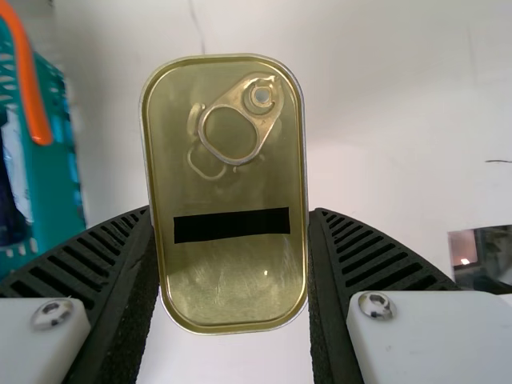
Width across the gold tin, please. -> The gold tin: about 5.6 centimetres.
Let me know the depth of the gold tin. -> It's about 11.5 centimetres away.
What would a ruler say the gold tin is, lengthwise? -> 10.0 centimetres end to end.
